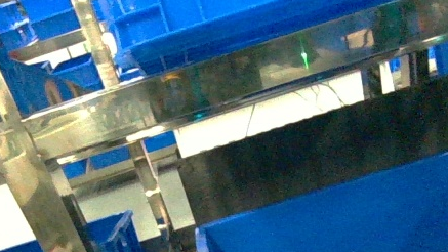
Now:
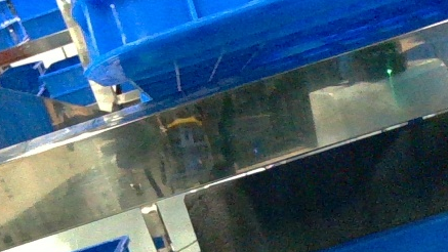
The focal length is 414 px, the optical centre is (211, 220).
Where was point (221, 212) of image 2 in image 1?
[204, 171]
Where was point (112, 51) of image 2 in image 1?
[127, 47]
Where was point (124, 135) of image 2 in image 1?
[136, 90]
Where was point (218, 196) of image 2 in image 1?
[201, 159]
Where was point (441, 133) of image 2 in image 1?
[370, 111]
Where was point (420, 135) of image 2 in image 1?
[354, 115]
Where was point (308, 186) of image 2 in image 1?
[269, 152]
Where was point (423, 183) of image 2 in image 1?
[358, 150]
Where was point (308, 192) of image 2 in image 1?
[269, 156]
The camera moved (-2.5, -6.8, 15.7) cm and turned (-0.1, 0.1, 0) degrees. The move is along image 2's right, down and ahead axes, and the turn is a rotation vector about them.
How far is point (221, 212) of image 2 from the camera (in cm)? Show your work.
In image 1: (204, 171)
Lens distortion: small
Corrected for the turn = (204, 171) rotated by (0.1, -0.1, 0) degrees = (203, 170)
Shift in y = 170 − 212 = -42 px
Pixels from centre = 170 − 220 = -50 px
Depth = (focal length × move down − pixels from centre × move ahead) / shift = (414 × (-6.8) − (-50) × 15.7) / (-42) = (-2815.2 − (-785)) / (-42) = -2030.2 / (-42) = 48.3 cm
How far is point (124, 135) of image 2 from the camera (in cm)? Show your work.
In image 1: (136, 90)
Lens distortion: small
Corrected for the turn = (136, 90) rotated by (0.1, -0.1, 0) degrees = (135, 89)
Shift in y = 89 − 135 = -46 px
Pixels from centre = 89 − 220 = -131 px
Depth = (focal length × move down − pixels from centre × move ahead) / shift = (414 × (-6.8) − (-131) × 15.7) / (-46) = (-2815.2 − (-2056.7)) / (-46) = -758.5 / (-46) = 16.5 cm
